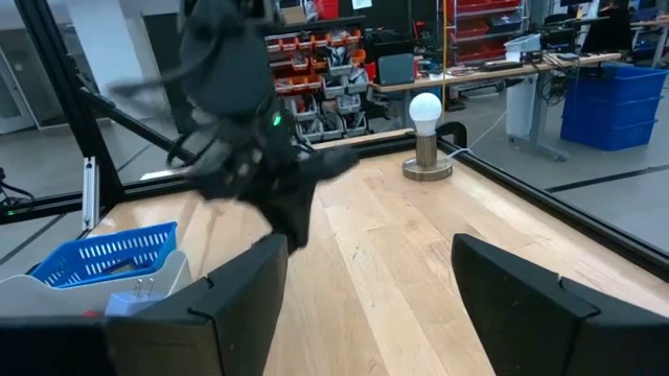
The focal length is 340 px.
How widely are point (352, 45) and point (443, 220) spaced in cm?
203.1

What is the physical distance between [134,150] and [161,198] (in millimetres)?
4141

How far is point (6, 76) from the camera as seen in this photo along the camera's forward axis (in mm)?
4945

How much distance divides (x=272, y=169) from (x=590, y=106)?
134.31 inches

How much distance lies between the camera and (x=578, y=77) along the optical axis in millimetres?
2841

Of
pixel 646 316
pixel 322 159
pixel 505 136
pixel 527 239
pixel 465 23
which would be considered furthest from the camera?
pixel 465 23

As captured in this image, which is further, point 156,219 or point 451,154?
point 451,154

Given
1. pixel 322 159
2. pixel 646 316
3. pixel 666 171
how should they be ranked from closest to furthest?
pixel 646 316, pixel 322 159, pixel 666 171

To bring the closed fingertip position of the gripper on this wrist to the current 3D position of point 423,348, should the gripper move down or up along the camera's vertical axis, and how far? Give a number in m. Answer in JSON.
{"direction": "down", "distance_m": 0.127}

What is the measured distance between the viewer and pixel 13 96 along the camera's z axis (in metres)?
5.02

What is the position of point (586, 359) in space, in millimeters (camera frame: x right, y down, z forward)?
(41, 28, 55)

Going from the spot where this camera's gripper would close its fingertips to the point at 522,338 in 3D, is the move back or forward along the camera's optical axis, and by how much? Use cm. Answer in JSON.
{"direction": "back", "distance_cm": 3.8}

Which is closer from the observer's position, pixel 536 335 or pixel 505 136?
pixel 536 335

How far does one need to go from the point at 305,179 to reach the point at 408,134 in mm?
601

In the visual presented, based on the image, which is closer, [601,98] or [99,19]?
[601,98]

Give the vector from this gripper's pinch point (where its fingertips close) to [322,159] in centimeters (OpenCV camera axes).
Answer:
(-2.3, -4.5, 19.5)

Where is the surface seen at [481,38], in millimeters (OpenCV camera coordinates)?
(2032, -2114, 4684)

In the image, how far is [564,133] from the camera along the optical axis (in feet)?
10.27

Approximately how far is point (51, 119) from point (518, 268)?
695.6cm

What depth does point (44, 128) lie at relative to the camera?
532.8 cm

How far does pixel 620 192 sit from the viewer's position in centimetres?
215.3

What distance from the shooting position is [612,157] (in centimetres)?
265.0

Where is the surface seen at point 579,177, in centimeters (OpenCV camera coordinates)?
(176.8, -8.8, 242.6)

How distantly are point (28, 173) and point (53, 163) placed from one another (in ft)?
0.98

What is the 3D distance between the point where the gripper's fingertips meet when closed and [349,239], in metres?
0.38

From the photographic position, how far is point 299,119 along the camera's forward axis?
2355mm

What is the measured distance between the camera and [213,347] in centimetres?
5.8
